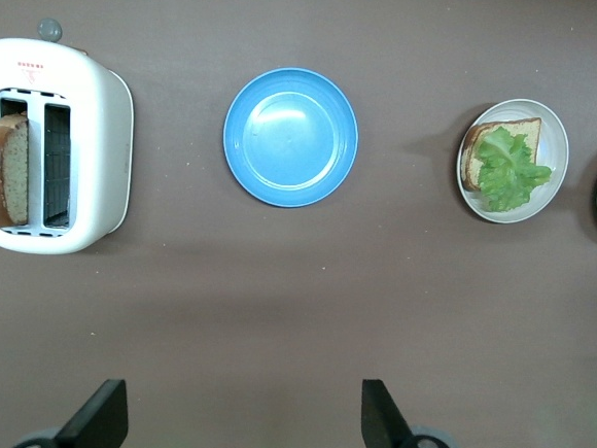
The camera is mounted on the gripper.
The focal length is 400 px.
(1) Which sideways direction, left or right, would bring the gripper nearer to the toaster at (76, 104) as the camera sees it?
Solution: left
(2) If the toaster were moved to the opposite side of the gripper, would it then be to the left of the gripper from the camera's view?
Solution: no
